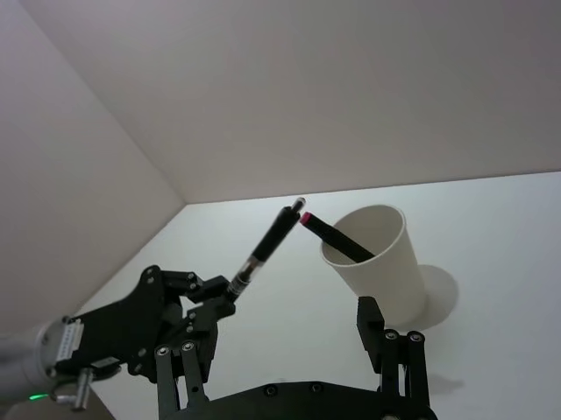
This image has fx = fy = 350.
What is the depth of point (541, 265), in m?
0.339
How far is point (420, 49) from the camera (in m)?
0.404
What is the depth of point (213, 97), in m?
0.652
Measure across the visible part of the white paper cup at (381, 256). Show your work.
Real size ≈ 12.4 cm
Endpoints: (345, 216), (424, 303)
Size in the image = sqrt((424 - 345)^2 + (303 - 216)^2) = 118 px
